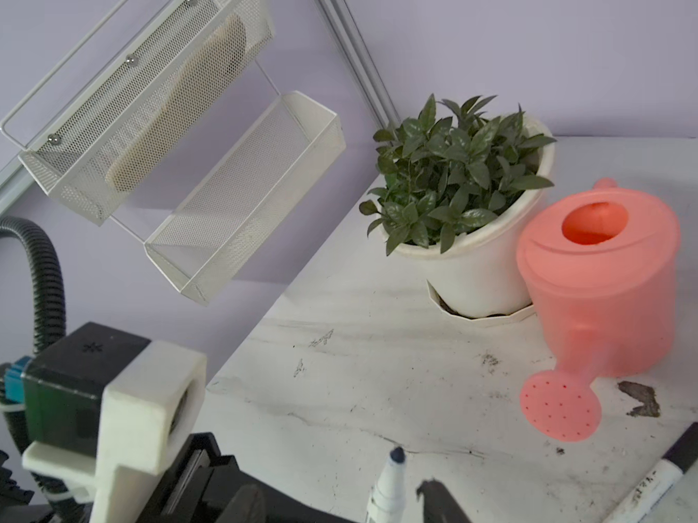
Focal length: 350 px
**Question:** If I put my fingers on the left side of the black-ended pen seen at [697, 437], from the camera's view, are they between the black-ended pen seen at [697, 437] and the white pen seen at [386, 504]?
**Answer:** Yes.

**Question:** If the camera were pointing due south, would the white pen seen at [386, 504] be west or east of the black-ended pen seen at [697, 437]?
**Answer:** East.

